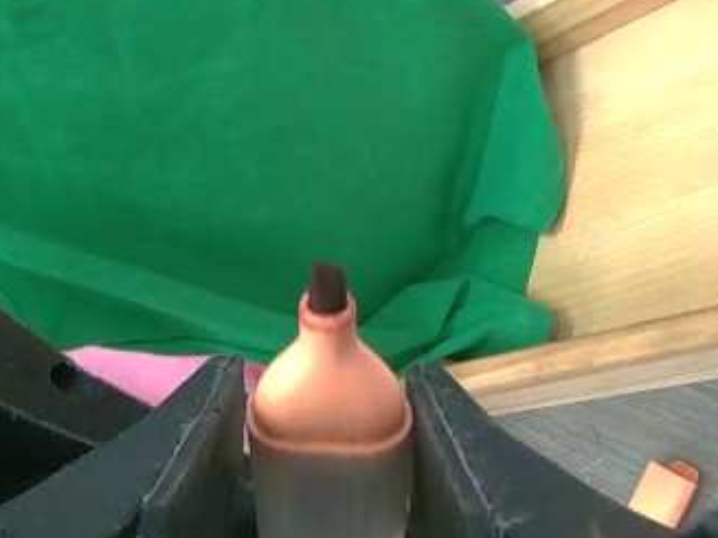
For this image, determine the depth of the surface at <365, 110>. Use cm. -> 44.4
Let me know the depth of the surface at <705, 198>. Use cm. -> 44.3
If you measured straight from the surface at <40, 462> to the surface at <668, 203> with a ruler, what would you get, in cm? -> 38.3
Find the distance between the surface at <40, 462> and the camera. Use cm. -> 15.2
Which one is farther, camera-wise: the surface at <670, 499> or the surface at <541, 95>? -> surface at <541, 95>
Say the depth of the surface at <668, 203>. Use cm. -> 45.8
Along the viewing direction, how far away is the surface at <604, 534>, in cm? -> 7.5
